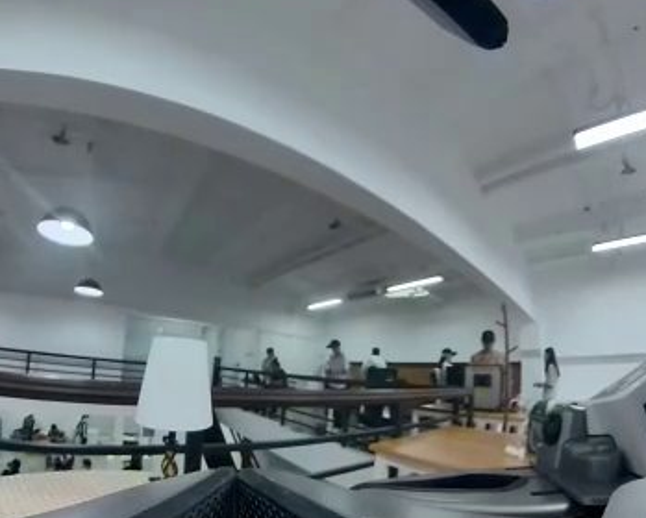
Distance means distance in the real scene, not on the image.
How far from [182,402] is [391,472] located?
1.123 m

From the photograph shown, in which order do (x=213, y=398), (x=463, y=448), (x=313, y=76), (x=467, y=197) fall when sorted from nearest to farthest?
(x=213, y=398) → (x=463, y=448) → (x=313, y=76) → (x=467, y=197)

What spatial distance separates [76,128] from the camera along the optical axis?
6.482 feet

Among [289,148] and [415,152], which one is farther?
[415,152]

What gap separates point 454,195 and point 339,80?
1.605 metres

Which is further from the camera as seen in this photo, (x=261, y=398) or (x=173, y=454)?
(x=261, y=398)

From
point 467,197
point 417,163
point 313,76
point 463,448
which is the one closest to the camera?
point 463,448

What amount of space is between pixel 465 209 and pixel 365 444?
312.8cm

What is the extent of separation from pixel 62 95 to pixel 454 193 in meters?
3.208

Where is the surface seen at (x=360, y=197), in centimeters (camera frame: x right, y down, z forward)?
(23.2, -38.2, 183.8)

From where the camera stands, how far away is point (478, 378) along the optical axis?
2.759 meters

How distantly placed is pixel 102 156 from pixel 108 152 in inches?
3.87

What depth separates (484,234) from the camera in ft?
11.258

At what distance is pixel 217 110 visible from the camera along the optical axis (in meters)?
1.192

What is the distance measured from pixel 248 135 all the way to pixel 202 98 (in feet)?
0.887

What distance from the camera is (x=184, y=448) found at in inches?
28.48

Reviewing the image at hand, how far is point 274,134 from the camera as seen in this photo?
1.382 meters

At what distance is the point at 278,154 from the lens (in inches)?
57.03

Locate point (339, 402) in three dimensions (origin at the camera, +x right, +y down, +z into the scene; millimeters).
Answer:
(110, 677, 1265)

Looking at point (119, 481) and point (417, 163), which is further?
point (417, 163)

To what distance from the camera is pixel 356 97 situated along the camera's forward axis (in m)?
2.162

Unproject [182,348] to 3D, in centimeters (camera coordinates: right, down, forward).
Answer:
(-24.7, 15.6, 43.8)

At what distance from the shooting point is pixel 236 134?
128.9cm
